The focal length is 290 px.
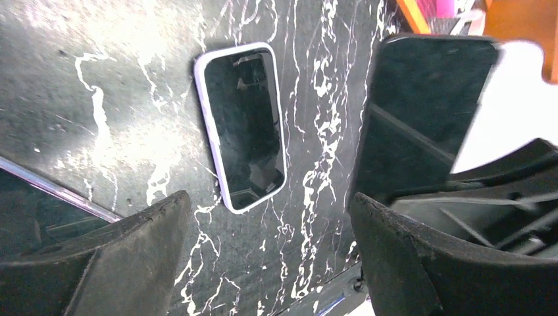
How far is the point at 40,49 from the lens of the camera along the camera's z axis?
159mm

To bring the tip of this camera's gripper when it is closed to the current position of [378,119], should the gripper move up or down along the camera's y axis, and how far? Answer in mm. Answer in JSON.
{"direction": "up", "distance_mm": 45}

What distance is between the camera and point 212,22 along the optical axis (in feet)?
0.718

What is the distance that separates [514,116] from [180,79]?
2.422 ft

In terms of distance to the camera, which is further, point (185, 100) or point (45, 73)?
point (185, 100)

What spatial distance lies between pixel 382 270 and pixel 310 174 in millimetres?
257

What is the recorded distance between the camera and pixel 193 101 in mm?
229

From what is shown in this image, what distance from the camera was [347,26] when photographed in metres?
0.320

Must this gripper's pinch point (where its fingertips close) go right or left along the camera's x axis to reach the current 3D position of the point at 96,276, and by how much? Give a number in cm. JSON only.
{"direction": "left", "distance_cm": 4.1}

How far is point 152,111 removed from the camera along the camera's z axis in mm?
210

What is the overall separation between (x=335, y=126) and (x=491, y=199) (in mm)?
192

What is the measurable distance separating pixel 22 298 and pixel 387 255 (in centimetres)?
9.7

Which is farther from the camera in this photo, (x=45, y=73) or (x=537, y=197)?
(x=537, y=197)

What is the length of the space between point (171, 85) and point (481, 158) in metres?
0.753

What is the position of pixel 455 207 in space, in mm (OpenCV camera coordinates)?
(137, 35, 213)

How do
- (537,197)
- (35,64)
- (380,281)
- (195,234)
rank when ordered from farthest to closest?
(195,234) → (537,197) → (35,64) → (380,281)

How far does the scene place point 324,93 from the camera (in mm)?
329

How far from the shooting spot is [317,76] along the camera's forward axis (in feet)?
1.027

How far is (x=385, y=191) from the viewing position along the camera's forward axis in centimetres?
22.0

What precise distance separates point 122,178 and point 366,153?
0.593 feet

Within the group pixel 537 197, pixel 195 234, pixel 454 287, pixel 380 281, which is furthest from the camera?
pixel 195 234

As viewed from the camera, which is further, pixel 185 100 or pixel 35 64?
pixel 185 100

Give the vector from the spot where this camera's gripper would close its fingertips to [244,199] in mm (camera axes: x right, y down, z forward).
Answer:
(-27, 21, 132)

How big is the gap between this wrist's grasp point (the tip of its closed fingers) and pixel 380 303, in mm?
71

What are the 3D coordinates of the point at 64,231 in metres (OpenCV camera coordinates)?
(-0.139, 0.047, 0.186)

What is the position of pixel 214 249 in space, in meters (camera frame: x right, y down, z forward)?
(-0.061, 0.091, 0.292)

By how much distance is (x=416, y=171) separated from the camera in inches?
8.17
